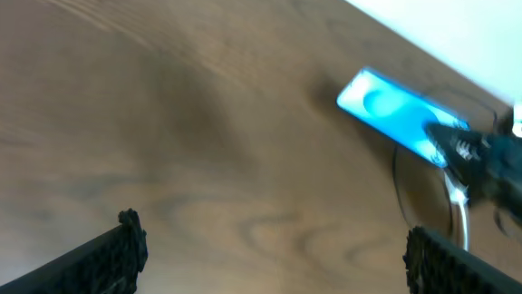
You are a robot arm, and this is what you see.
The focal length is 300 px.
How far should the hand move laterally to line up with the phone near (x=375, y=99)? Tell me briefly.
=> Probably 5.1 inches right.
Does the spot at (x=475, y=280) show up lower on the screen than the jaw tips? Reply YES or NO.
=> YES.
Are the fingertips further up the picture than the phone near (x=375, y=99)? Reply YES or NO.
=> NO.
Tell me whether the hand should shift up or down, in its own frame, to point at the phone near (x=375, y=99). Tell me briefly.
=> It's down in the gripper's frame.
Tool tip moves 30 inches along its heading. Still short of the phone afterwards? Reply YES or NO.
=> NO.
